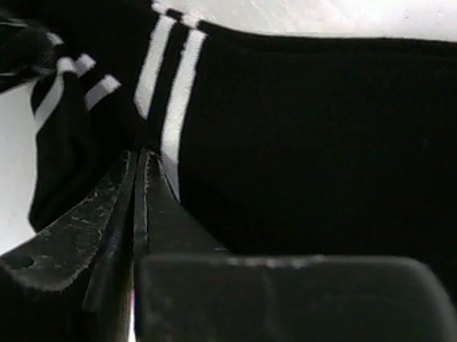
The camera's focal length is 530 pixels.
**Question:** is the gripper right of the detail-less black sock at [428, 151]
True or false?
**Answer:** False.

